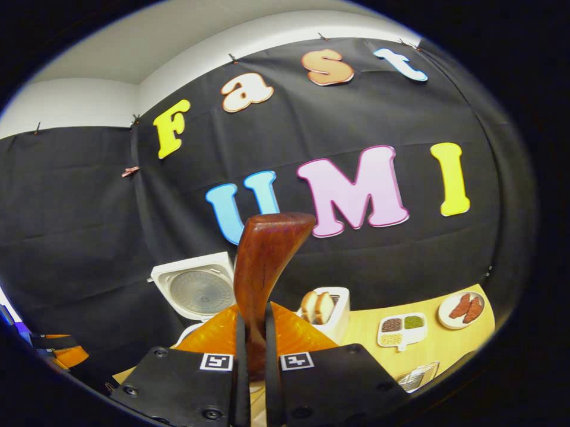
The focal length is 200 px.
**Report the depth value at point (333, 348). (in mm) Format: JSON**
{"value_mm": 68}

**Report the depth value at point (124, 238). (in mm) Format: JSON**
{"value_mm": 765}

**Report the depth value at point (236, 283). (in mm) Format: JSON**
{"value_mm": 96}

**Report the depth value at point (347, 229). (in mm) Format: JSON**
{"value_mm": 651}

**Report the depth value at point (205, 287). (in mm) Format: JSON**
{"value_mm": 436}

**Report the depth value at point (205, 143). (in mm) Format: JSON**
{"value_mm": 755}

